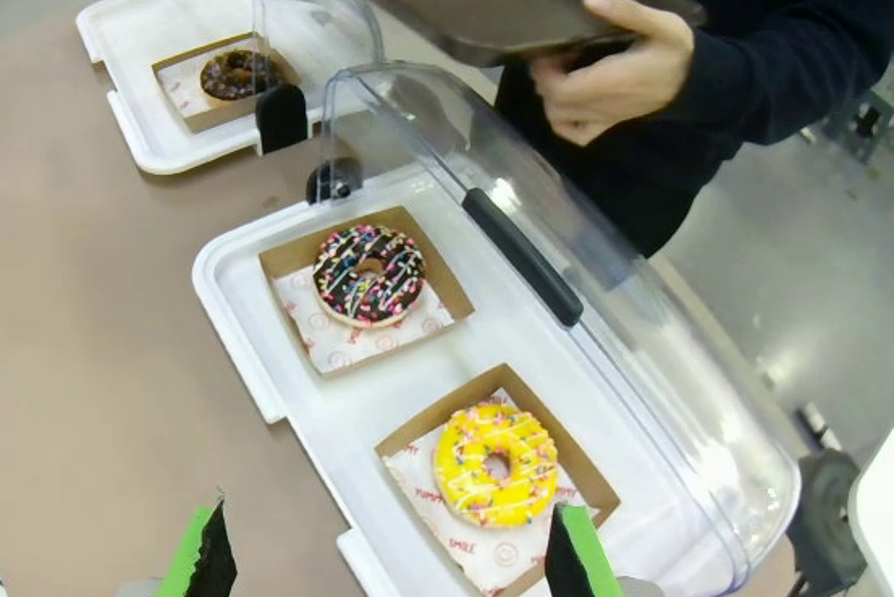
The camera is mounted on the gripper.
Tell me the width of the sprinkled donut near column 367, row 270 in the real world. [millimeters] 90 mm
Estimate how far the yellow donut near column 482, row 432 lies from the sprinkled donut near column 367, row 270 in the physical scene. [millimeters] 163 mm
